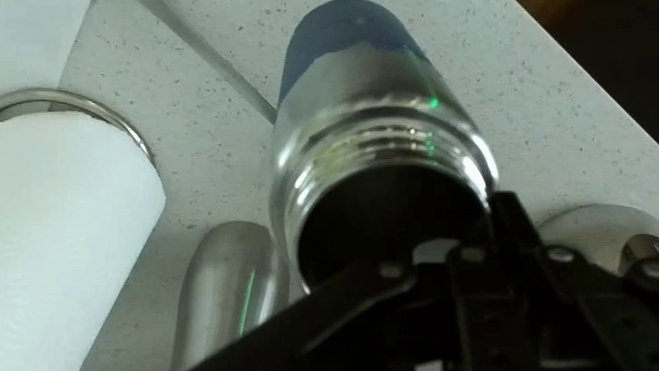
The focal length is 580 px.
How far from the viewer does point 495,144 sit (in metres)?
0.456

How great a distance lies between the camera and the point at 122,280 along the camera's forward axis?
394 millimetres

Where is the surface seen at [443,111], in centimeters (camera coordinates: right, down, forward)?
(3.2, -2.1, 16.0)

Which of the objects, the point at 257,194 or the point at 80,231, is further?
the point at 257,194

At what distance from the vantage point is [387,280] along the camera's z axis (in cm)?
11.6

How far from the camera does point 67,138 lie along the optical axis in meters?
0.403

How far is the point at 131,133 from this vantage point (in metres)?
0.441

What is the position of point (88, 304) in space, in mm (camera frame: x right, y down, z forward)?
(-138, 68, 349)

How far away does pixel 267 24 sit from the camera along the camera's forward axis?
15.86 inches

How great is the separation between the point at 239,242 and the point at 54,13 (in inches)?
8.21

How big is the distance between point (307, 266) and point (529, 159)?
35.0 centimetres

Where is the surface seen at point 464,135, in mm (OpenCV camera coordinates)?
(38, -14, 161)

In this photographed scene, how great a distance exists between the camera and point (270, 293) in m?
0.450

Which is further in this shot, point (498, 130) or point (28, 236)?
point (498, 130)

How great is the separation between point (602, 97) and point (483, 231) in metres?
0.345

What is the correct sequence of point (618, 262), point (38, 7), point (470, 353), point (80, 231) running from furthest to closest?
point (618, 262) → point (38, 7) → point (80, 231) → point (470, 353)

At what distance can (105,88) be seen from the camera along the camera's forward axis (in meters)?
0.426

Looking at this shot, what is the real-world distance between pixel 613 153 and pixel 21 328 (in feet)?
1.407

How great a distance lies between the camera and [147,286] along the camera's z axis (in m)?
0.535

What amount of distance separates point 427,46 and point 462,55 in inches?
1.08

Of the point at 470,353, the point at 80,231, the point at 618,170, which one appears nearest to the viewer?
the point at 470,353

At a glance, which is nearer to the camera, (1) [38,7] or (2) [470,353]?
(2) [470,353]
